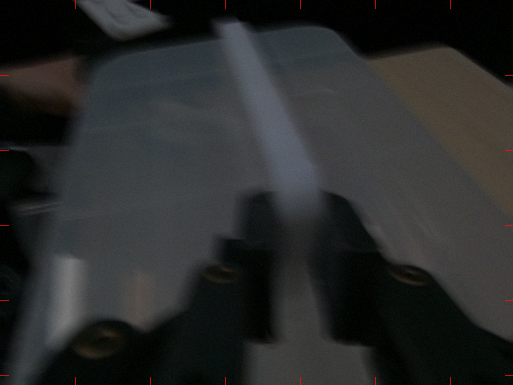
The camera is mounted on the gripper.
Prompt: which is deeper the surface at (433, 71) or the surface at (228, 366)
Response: the surface at (433, 71)

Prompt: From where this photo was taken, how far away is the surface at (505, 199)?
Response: 36.2 cm

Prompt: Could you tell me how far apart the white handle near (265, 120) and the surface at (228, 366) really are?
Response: 8.6 cm

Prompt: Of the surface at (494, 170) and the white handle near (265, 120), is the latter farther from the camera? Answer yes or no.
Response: no

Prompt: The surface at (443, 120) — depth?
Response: 45.8 cm

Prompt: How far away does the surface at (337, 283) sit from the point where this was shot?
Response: 7.8 cm

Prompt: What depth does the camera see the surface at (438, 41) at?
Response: 117.8 cm

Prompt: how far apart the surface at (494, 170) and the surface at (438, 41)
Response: 99.5 cm

